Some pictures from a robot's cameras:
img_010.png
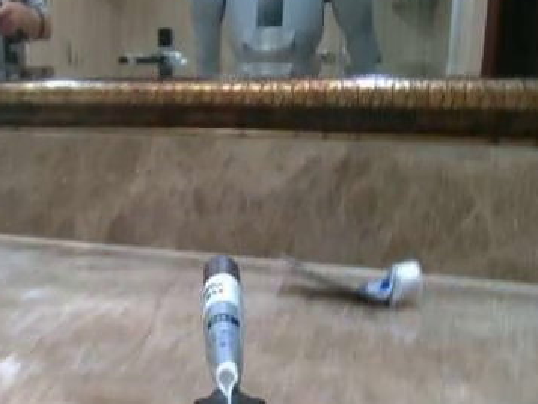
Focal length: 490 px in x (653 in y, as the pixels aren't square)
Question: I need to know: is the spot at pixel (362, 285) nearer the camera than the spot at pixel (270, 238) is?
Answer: yes

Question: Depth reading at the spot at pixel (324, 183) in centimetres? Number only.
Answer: 64.1

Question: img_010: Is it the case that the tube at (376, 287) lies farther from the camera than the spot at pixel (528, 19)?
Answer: no

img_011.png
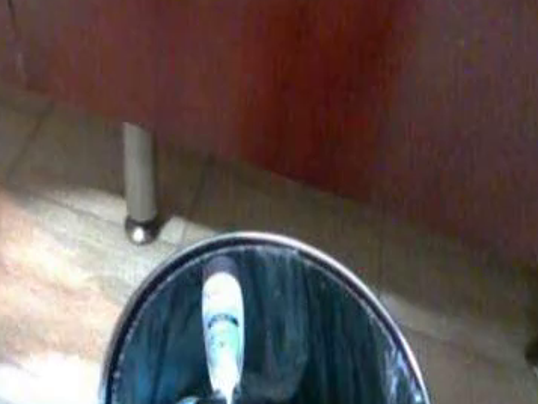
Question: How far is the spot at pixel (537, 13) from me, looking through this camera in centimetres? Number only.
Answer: 43.9

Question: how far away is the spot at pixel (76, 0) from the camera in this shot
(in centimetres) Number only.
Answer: 50.5

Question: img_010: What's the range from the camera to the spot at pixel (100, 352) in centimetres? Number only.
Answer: 43.7

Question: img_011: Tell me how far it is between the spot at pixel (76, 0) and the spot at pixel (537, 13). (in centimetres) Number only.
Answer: 42.7

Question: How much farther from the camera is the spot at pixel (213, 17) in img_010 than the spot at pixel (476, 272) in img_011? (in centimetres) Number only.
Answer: 64.4

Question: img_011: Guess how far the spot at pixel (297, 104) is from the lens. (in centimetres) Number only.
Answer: 52.5

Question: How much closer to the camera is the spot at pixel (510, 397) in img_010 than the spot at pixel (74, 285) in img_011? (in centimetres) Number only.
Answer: 26.9

